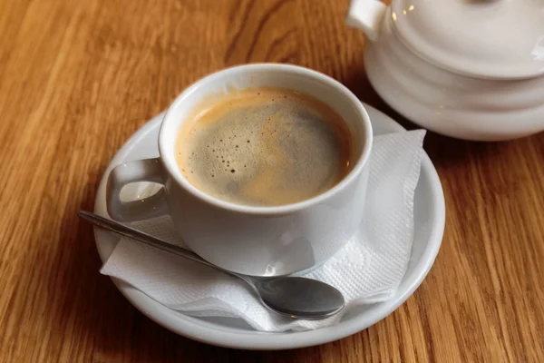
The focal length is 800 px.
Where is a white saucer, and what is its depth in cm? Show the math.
Pixel: (304, 338)
Edges: (102, 259), (437, 251)
Size in the image = sqrt((437 - 102)^2 + (259 - 251)^2) = 335 px
True size: about 13.8 cm
Depth = focal length * true size / size in the image = 800 * 13.8 / 335 = 33.0 cm
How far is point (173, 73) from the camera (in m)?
0.462
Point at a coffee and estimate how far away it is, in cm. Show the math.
Pixel: (265, 147)
Edges: (176, 149), (352, 145)
Size in the image = sqrt((352 - 176)^2 + (149 - 145)^2) = 176 px
True size: about 7.8 cm
Depth = focal length * true size / size in the image = 800 * 7.8 / 176 = 35.5 cm
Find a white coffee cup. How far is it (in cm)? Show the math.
Pixel: (252, 223)
Edges: (107, 200), (366, 174)
Size in the image = sqrt((366 - 107)^2 + (200 - 174)^2) = 260 px
True size: about 10.6 cm
Depth = focal length * true size / size in the image = 800 * 10.6 / 260 = 32.6 cm
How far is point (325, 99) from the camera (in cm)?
36.0
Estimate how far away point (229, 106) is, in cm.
36.9
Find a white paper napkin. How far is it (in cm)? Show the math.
Pixel: (343, 271)
Edges: (101, 271), (411, 214)
Size in the image = sqrt((411 - 101)^2 + (271 - 214)^2) = 315 px
True size: about 13.7 cm
Depth = focal length * true size / size in the image = 800 * 13.7 / 315 = 34.8 cm
